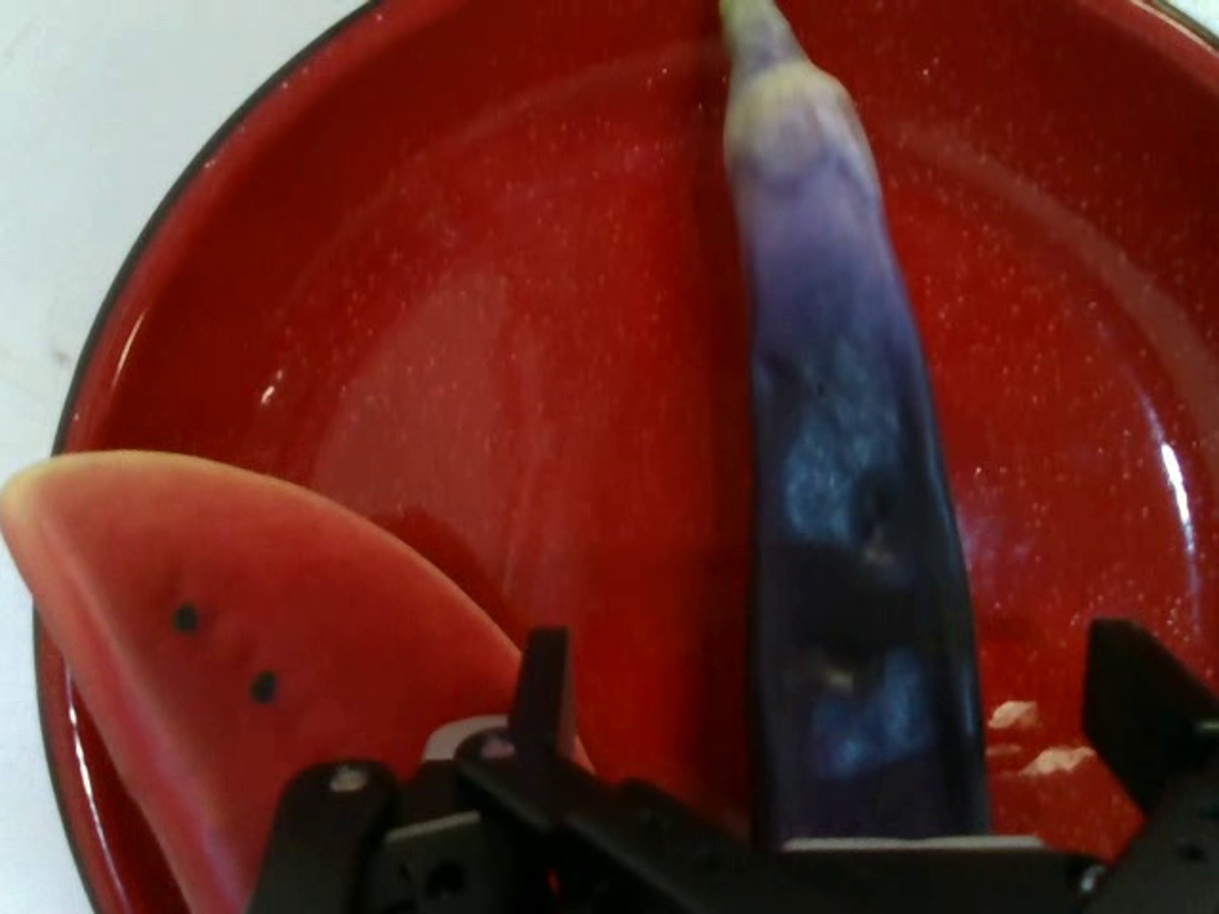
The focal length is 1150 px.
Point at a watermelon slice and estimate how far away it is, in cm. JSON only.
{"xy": [212, 650], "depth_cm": 16.1}
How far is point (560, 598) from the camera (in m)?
0.229
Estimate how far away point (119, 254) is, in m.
0.248
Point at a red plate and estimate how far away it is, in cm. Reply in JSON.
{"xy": [479, 286], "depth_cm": 23.5}
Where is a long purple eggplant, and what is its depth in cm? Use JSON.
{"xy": [848, 438], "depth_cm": 19.3}
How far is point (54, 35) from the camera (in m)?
0.254
